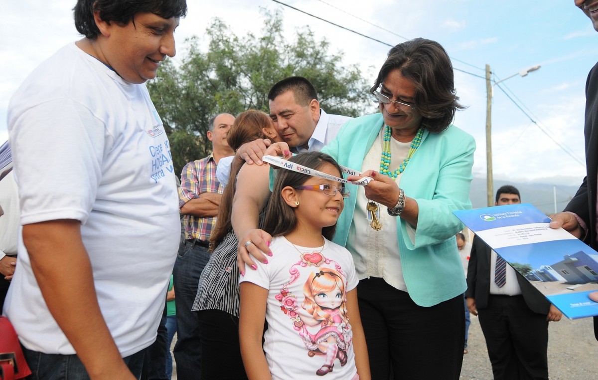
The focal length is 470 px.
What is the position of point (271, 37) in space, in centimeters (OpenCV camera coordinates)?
(-111, -612, 1886)

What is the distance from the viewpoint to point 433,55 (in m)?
2.41

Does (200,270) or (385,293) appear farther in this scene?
(200,270)

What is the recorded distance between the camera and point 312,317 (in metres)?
2.06

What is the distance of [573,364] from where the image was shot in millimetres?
6309

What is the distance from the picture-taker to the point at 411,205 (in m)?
2.12

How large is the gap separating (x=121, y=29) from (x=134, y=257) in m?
0.72

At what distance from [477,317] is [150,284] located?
352 inches

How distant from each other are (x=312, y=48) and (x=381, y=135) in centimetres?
1692

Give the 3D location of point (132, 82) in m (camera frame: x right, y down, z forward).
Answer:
(-0.57, -0.37, 1.61)

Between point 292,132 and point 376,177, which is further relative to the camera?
point 292,132

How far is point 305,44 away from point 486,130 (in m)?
7.85

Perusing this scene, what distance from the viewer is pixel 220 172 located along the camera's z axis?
3.23 meters

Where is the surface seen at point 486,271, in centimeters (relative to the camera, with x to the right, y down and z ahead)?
(204, 88, 511)

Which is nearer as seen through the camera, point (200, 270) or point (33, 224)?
point (33, 224)

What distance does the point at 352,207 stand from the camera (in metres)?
2.43

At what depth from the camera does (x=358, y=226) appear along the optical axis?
2.46m

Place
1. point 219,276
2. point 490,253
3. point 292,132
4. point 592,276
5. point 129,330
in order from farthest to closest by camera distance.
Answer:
point 490,253 > point 292,132 > point 219,276 > point 592,276 > point 129,330

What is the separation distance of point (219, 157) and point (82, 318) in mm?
3954

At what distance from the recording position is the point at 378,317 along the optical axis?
245 centimetres

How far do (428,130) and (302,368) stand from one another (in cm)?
138

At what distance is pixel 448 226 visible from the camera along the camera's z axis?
2184 mm

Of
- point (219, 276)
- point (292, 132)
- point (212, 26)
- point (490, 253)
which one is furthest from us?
point (212, 26)
